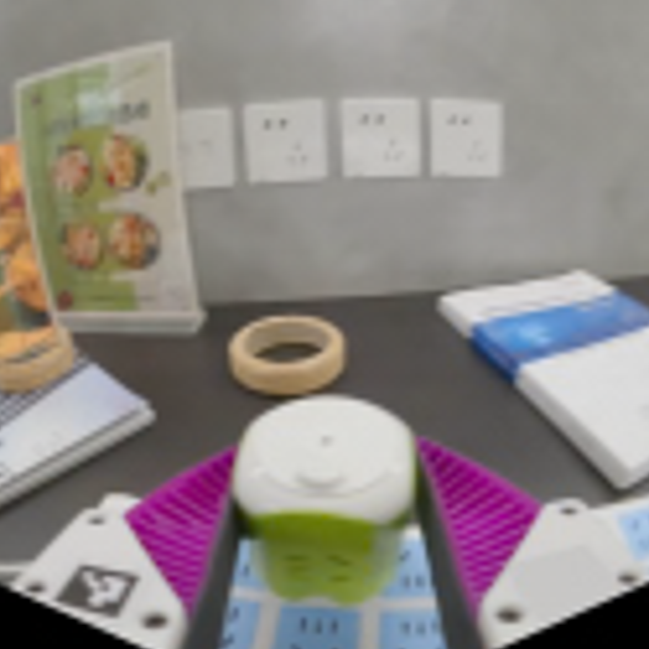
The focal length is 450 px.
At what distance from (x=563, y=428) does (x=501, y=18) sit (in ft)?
1.450

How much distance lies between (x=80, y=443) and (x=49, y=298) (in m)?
0.154

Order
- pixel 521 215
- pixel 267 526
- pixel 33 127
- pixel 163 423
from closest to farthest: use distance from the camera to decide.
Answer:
pixel 267 526, pixel 163 423, pixel 33 127, pixel 521 215

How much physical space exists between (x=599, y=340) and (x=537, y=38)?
13.97 inches

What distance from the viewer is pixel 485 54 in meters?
0.426

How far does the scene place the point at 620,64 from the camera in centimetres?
42.6

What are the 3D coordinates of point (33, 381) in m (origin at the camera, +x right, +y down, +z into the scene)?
(-0.269, 0.061, 0.358)

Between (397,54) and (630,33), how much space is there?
349 millimetres

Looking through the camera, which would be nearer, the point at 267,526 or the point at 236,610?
the point at 267,526

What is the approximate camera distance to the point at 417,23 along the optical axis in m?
0.410

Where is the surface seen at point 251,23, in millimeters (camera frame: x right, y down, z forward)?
(-79, -319, 404)

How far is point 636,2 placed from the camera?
0.383 meters

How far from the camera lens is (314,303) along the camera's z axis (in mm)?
537

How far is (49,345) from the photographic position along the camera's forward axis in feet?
1.224

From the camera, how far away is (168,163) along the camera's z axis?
1.364 ft

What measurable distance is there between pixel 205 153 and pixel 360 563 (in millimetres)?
444

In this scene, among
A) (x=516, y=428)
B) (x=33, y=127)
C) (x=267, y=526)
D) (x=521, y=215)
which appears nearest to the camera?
(x=267, y=526)

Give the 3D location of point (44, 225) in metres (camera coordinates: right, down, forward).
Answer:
(-0.328, -0.105, 0.448)

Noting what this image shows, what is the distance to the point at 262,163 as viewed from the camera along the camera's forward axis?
47.1cm

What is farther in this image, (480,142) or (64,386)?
(480,142)

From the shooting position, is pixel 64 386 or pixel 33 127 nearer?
pixel 64 386

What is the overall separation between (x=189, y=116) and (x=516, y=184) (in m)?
0.389

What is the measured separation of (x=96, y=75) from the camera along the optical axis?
37.1cm
